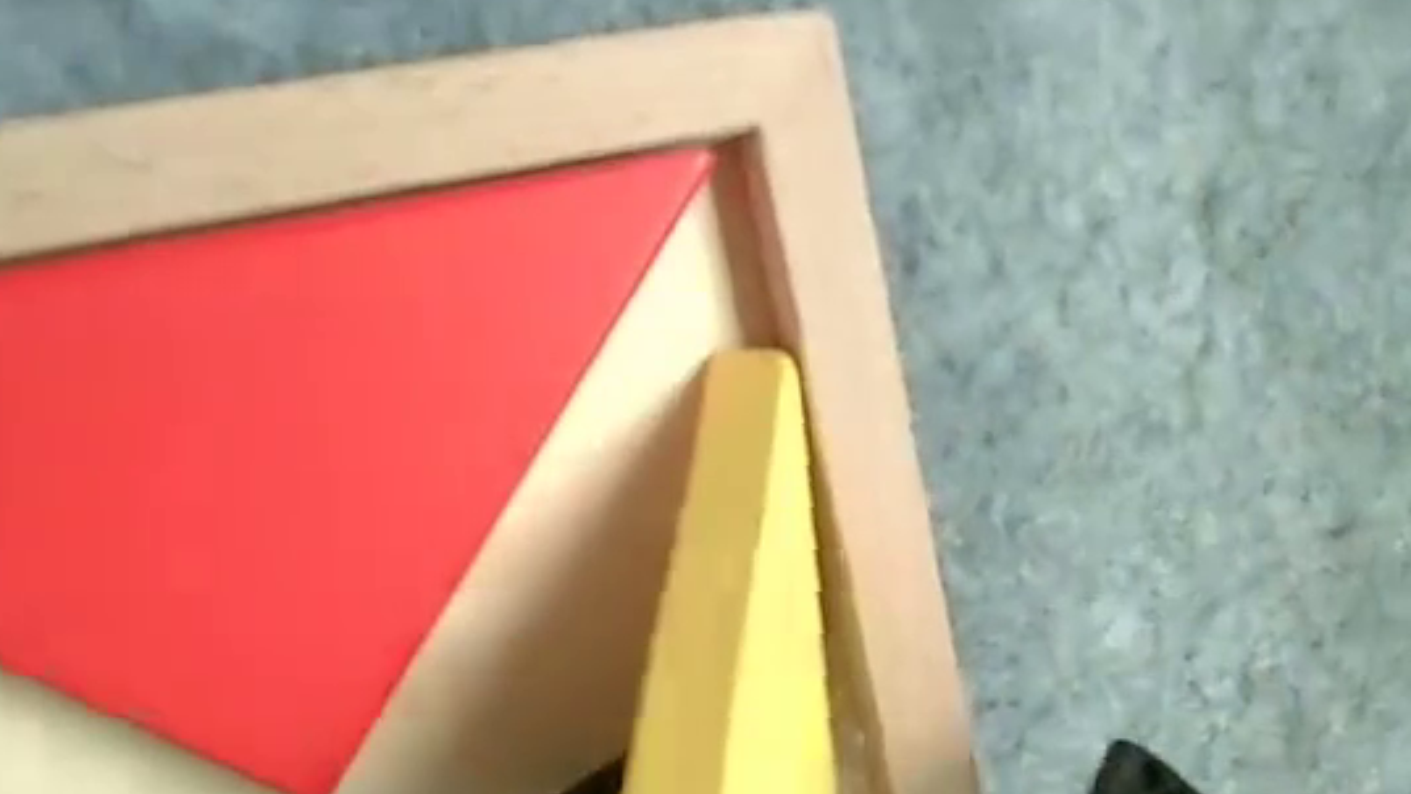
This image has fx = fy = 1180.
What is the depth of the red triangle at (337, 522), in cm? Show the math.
Physical size ≈ 4.3 cm
Opposite edges: (286, 219), (372, 727)
Apparent size = √((372 - 286)² + (727 - 219)²) = 515 px
Depth = focal length · physical size / apparent size = 1180 · 4.3 / 515 = 9.9 cm
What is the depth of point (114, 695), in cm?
9.6
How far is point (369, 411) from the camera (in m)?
0.100
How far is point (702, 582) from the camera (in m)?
0.094
